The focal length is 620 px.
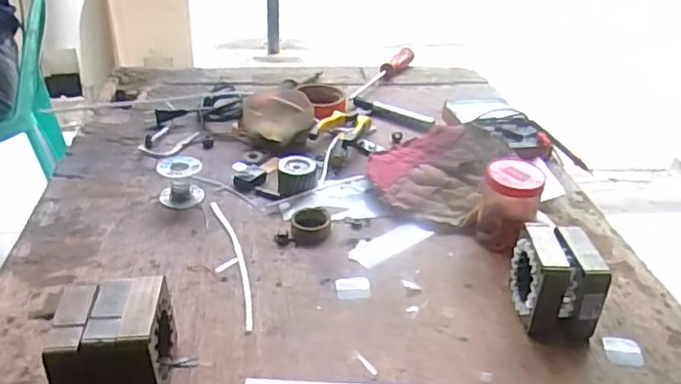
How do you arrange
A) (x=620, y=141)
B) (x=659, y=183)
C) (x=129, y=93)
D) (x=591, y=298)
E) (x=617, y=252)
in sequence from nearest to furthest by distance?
(x=591, y=298) → (x=617, y=252) → (x=129, y=93) → (x=659, y=183) → (x=620, y=141)

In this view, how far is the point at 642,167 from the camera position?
8.262ft

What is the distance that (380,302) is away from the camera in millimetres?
582

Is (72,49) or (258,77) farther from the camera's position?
(72,49)

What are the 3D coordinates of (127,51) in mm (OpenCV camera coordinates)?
(-895, -589, 2616)

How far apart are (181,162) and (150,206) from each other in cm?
6.1

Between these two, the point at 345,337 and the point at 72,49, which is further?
the point at 72,49

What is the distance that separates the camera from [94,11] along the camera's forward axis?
249.5cm

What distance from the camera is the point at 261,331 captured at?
21.38 inches

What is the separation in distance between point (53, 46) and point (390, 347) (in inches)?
94.05

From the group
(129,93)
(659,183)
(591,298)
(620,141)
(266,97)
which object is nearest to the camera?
(591,298)

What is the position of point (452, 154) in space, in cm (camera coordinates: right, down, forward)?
(14.1, -4.8, 78.6)

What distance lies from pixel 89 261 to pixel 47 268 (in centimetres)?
3.8

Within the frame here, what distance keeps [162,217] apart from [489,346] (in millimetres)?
370

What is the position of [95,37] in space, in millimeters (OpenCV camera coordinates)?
(-999, -627, 2543)

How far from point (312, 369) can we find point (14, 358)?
24.5 centimetres

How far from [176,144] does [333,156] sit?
0.696 feet

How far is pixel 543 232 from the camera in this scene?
1.838 ft

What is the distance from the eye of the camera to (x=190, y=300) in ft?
1.877

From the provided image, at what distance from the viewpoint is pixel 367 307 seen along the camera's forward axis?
57.6cm

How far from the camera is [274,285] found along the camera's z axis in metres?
0.597

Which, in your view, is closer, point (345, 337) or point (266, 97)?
point (345, 337)

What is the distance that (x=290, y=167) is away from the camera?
2.389 ft
